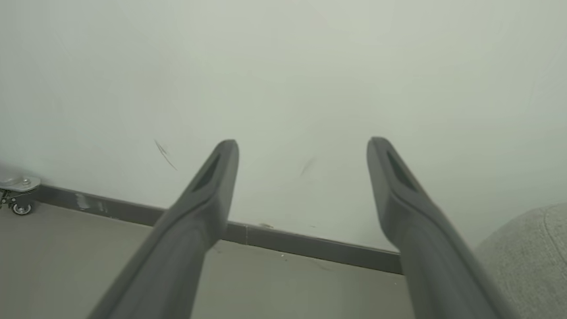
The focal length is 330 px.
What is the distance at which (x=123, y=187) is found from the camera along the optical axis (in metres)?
0.69

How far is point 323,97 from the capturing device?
0.51 metres

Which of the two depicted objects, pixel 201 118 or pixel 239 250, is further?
pixel 239 250

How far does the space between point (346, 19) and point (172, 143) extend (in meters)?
0.37

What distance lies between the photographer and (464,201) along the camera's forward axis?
53.3 cm

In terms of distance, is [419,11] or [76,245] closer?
[419,11]

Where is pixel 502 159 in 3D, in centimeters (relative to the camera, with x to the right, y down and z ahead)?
(33.0, -0.1, 48.8)

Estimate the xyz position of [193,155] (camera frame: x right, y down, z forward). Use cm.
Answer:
(-16.7, -0.9, 61.0)

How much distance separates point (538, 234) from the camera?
0.791ft

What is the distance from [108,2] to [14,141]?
1.341 ft

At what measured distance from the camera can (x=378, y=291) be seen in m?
0.59

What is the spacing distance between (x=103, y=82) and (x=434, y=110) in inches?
21.74

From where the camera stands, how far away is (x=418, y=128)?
1.620ft

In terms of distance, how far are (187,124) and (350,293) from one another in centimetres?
42.1

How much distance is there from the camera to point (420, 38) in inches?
17.31

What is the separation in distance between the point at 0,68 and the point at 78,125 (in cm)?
18.0

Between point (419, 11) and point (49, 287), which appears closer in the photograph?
point (419, 11)

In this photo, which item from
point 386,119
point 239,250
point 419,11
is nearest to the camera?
point 419,11

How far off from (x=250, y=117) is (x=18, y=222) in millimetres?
561

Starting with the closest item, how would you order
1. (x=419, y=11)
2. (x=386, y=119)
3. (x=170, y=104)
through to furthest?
1. (x=419, y=11)
2. (x=386, y=119)
3. (x=170, y=104)

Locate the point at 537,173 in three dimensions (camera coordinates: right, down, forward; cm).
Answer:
(38.3, 2.1, 48.5)

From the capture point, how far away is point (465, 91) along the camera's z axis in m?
0.46

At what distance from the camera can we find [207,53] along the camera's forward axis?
0.52 meters
